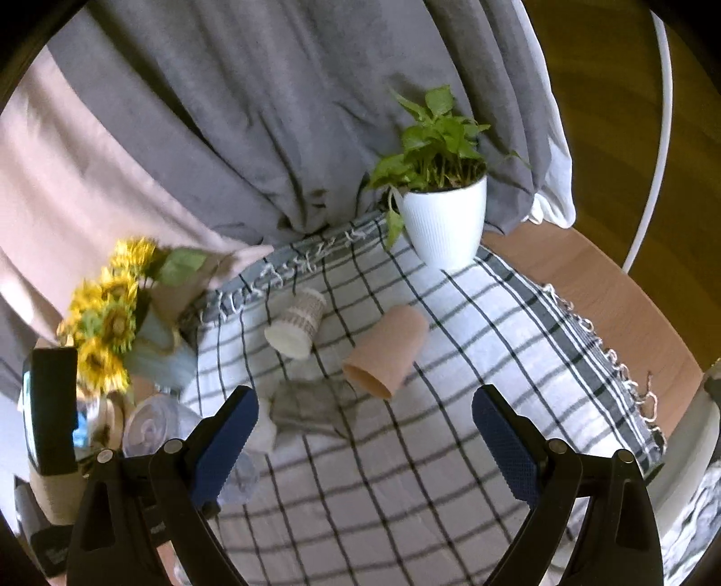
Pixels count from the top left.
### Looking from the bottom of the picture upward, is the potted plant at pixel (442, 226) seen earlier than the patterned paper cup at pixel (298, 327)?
no

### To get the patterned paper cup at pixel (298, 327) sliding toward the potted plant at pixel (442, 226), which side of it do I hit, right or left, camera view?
left

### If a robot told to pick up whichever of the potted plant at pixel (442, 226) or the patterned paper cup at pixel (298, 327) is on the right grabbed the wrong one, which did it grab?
the patterned paper cup

